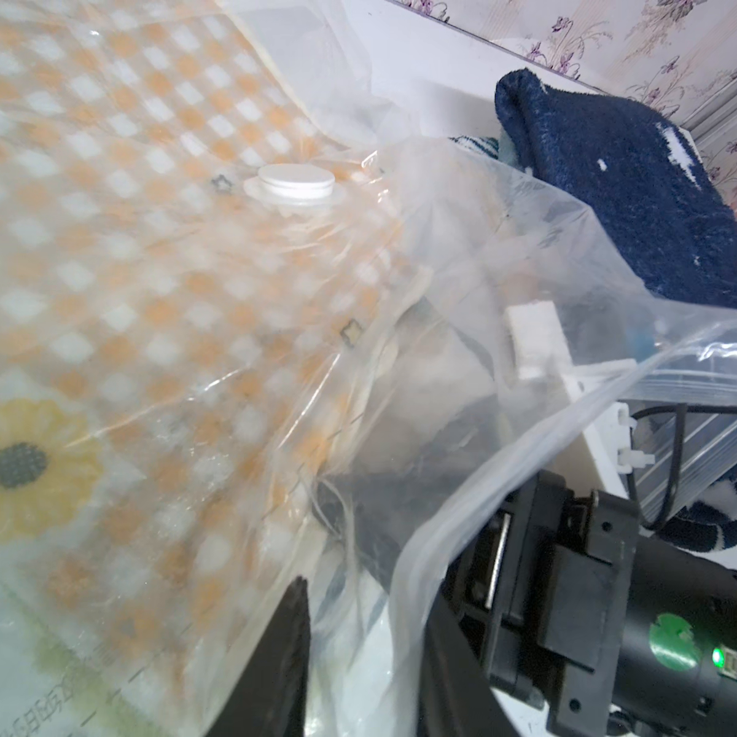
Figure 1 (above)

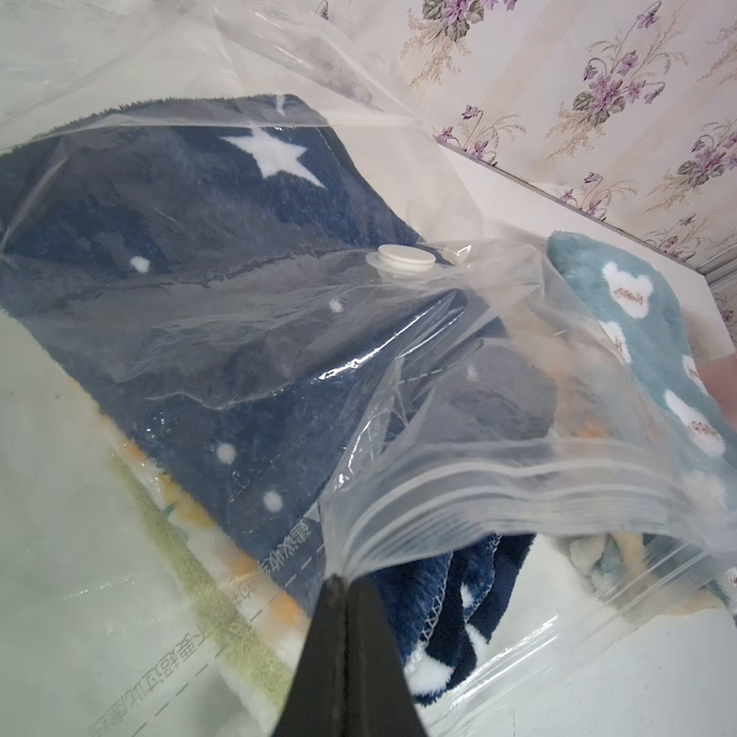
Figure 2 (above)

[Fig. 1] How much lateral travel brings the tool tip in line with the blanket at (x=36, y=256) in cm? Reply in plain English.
For the blanket at (x=36, y=256): 15 cm to the left.
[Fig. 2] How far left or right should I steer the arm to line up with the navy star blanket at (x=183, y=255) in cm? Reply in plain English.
Close to 9 cm to the left.
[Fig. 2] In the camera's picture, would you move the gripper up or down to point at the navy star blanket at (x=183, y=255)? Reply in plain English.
Direction: up.
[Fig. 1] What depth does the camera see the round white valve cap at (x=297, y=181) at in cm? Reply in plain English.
26 cm or so.
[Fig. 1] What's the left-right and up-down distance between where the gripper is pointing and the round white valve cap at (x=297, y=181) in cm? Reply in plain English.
Correction is 4 cm to the left and 7 cm up.
